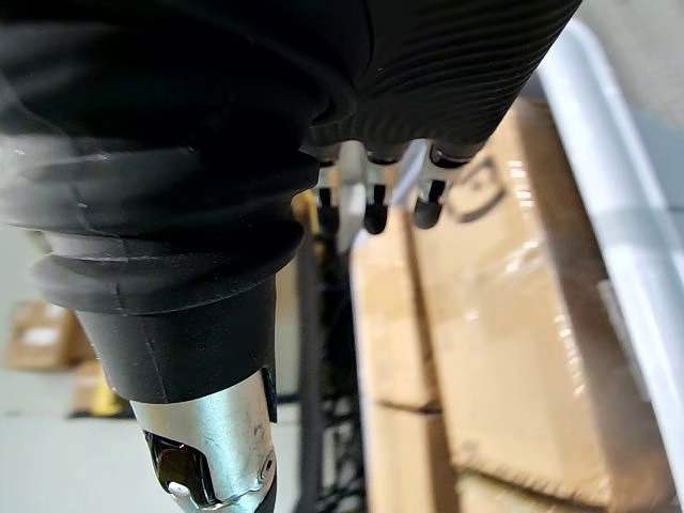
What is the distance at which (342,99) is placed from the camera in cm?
6.0

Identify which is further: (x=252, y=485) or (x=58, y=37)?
(x=252, y=485)

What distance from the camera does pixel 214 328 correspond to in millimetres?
65

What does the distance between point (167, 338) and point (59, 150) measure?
0.035 meters

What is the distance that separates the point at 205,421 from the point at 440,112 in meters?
0.092

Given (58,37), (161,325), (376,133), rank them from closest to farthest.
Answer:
(58,37), (161,325), (376,133)

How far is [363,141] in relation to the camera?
92mm

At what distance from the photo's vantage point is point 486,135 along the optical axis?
0.089 metres

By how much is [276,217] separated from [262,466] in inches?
2.89

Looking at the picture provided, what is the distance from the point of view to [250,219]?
2.38 inches

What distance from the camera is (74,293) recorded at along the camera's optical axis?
53mm

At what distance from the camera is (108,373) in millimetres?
69

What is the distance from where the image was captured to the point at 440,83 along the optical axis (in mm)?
66

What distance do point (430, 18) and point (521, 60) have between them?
0.023 meters

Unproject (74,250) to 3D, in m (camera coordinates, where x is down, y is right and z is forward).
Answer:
(-0.003, -0.043, 0.053)

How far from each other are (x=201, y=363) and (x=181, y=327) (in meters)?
0.011

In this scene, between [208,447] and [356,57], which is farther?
[208,447]

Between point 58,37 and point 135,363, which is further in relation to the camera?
point 135,363

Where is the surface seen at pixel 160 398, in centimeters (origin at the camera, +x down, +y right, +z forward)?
(2.8, -3.7, 7.0)

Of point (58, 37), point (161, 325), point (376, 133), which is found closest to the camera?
point (58, 37)

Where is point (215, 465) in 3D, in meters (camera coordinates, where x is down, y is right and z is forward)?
(0.050, -0.030, 0.082)

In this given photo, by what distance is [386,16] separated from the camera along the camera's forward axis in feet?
0.162
